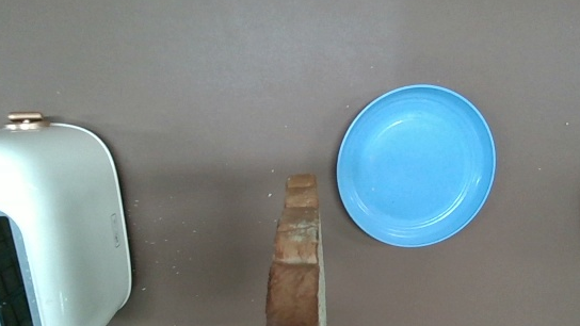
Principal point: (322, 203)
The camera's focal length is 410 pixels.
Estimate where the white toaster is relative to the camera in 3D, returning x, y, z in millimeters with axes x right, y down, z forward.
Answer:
-225, 54, 343
